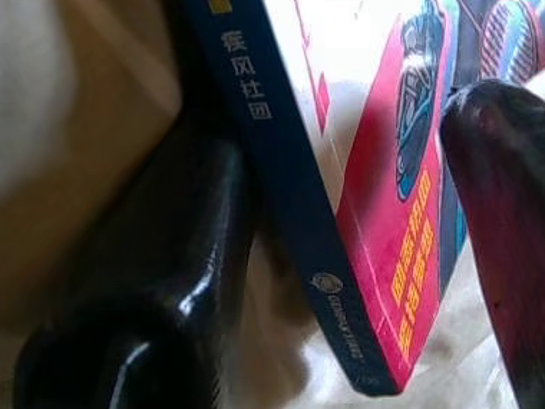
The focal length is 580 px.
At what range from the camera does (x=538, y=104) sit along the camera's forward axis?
82 mm

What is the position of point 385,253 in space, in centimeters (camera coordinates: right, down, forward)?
(2.0, 0.9, 10.5)

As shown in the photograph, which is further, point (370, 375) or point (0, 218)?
point (370, 375)

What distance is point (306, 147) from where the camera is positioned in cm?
7.7

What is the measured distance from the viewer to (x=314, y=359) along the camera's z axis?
128 millimetres

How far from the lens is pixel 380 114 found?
0.100 m

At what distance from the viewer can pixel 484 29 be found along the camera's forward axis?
0.151 m

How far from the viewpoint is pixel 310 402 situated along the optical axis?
0.429ft

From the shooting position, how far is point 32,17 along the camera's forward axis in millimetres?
62

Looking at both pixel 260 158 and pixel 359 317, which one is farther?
pixel 359 317

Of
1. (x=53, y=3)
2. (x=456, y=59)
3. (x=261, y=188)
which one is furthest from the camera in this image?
(x=456, y=59)

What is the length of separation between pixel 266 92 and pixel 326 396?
85mm

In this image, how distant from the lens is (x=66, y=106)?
0.068 metres

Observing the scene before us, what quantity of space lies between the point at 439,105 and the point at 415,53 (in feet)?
0.059

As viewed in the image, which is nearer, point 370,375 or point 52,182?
point 52,182

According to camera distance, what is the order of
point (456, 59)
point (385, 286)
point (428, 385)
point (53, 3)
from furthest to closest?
point (428, 385) > point (456, 59) > point (385, 286) > point (53, 3)

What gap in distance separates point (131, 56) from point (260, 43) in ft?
0.056

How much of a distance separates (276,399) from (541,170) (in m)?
0.076

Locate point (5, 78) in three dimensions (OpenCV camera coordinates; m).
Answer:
(-0.029, -0.014, 0.061)

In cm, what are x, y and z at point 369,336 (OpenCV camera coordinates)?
(1.7, 2.4, 10.6)

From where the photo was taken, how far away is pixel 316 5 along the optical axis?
0.250 feet
